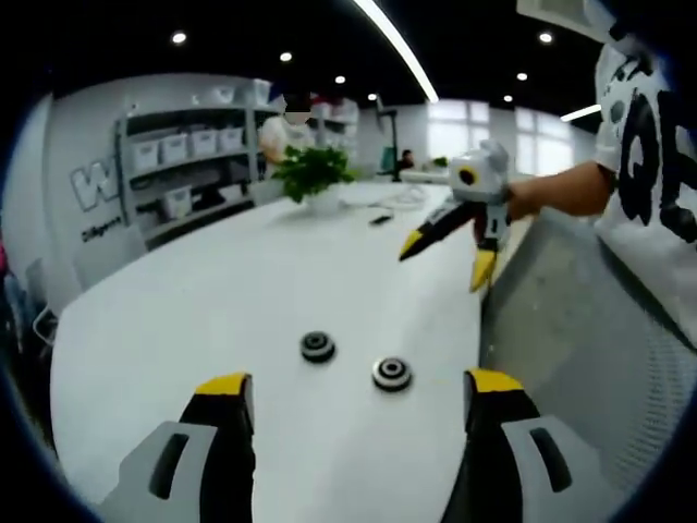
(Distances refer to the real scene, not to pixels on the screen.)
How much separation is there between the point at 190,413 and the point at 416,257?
1.657 ft

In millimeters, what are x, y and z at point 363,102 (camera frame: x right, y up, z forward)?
(209, 3645, 4195)

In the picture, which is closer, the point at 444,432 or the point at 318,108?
the point at 444,432

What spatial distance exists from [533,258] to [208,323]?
520 mm

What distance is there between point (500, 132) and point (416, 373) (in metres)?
5.136

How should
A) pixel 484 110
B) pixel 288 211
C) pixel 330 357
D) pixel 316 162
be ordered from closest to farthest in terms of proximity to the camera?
pixel 330 357 → pixel 316 162 → pixel 288 211 → pixel 484 110

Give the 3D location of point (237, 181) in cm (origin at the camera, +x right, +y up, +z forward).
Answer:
(-145.1, 107.8, 250.1)

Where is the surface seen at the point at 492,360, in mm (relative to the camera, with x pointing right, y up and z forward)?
(193, -128, 261)

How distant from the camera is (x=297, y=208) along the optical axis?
113.0cm

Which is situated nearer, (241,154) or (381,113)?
(381,113)

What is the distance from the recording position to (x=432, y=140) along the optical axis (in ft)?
13.317

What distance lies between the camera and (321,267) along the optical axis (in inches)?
19.45

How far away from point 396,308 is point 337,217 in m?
0.611

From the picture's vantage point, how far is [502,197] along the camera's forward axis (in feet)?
0.890

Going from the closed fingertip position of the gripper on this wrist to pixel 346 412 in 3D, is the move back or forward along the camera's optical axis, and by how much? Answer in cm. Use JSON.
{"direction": "forward", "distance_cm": 8.4}

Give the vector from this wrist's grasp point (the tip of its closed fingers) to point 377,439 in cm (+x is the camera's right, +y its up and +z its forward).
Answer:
(1.8, -9.9, 5.3)

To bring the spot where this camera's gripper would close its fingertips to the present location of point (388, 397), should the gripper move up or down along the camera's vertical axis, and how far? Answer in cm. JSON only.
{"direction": "down", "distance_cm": 7.6}

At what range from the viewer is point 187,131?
1.701 metres

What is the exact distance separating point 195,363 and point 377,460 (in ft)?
0.861

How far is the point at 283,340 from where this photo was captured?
0.977 ft

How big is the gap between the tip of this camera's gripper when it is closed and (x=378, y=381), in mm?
118

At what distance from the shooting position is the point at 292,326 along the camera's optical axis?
0.326m

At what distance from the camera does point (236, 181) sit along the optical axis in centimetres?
249.5

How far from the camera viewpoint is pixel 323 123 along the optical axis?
3.138m

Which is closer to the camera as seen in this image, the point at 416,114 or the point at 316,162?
the point at 316,162

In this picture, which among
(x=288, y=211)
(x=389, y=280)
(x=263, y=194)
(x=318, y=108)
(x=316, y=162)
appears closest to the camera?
(x=389, y=280)

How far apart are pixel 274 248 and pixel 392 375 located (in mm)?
506
